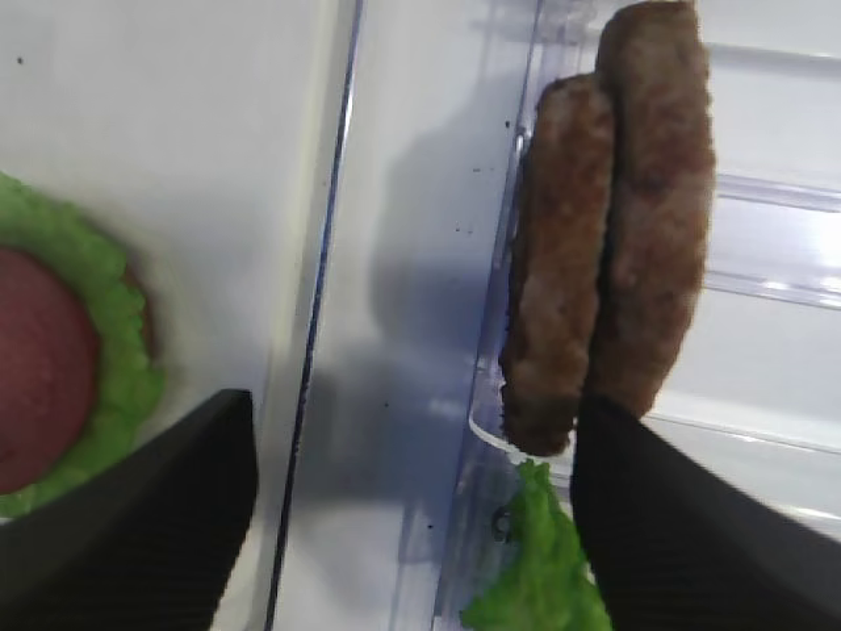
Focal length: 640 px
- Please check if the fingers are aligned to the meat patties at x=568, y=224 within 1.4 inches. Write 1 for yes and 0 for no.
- 0
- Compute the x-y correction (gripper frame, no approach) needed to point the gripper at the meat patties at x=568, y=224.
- right: 1.0 inches, then up: 1.5 inches
